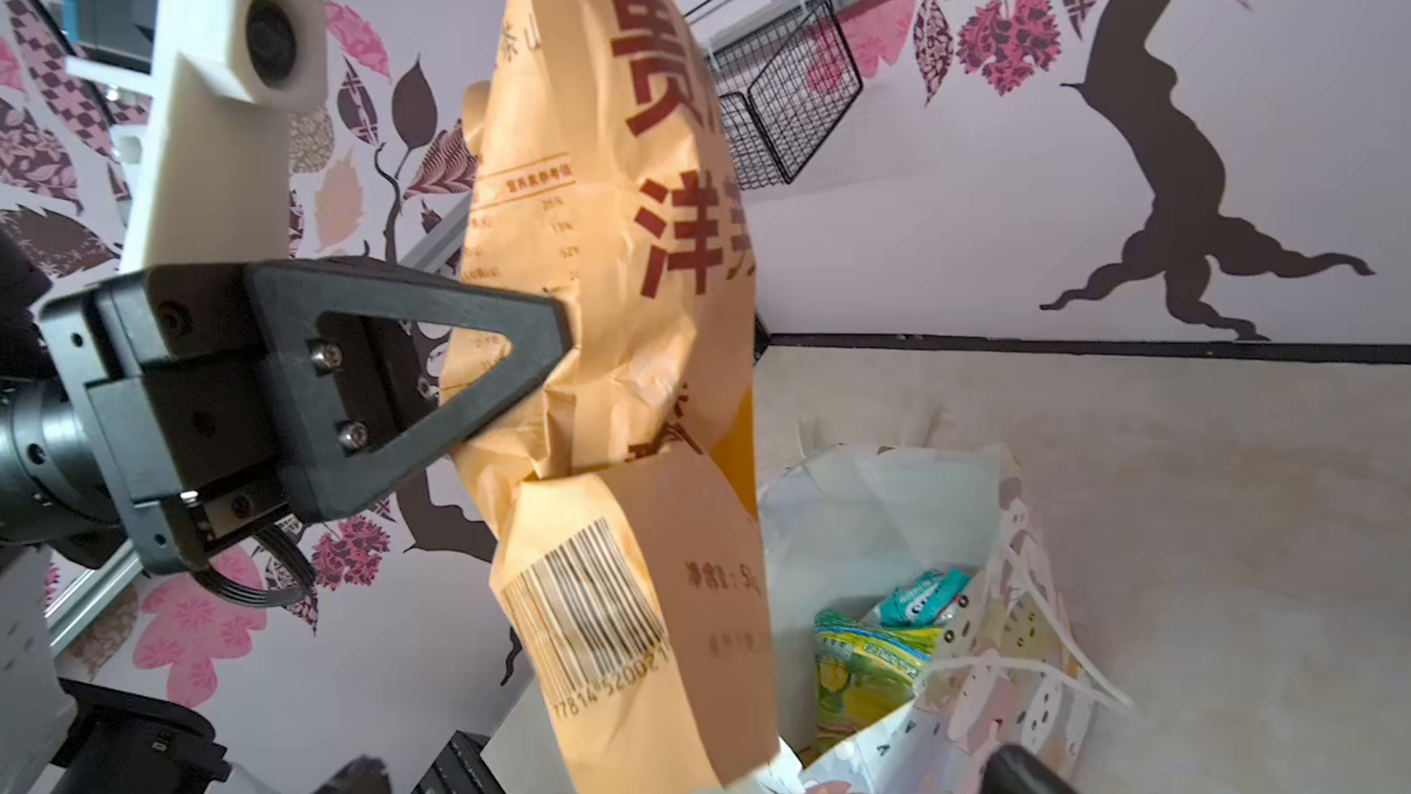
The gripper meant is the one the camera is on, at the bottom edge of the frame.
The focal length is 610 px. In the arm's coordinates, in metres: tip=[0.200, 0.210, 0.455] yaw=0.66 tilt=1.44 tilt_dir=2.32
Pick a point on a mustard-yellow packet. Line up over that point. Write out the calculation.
Mustard-yellow packet: at (609, 478)
Spot straight below the gripper: below the image
Offset right in the image: about -0.011 m
Offset up in the image: about 0.063 m
Image right, in the arm's axes = (cos(yaw), sin(yaw)) = (cos(0.66), sin(0.66)) = (0.790, 0.613)
Image up, in the arm's axes = (-sin(yaw), cos(yaw)) = (-0.613, 0.790)
Move = offset right * image right + offset up * image up = -0.011 * (0.790, 0.613) + 0.063 * (-0.613, 0.790) = (-0.047, 0.043) m
Target = tip + move = (0.200, 0.210) + (-0.047, 0.043) = (0.153, 0.253) m
Distance to move = sqrt((-0.047)^2 + 0.043^2) = 0.064 m
Lined up before the move (within 0.02 m)? 0.064 >= 0.02, so no
